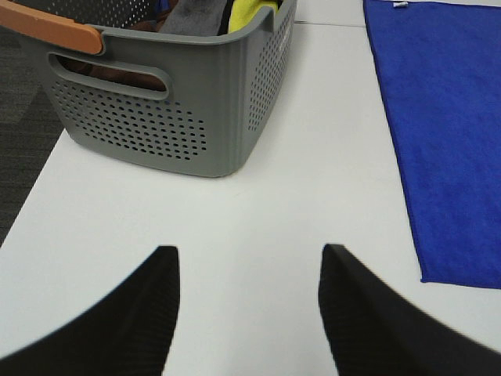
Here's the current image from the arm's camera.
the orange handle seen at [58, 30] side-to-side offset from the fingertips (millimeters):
157 left
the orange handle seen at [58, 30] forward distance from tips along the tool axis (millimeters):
249
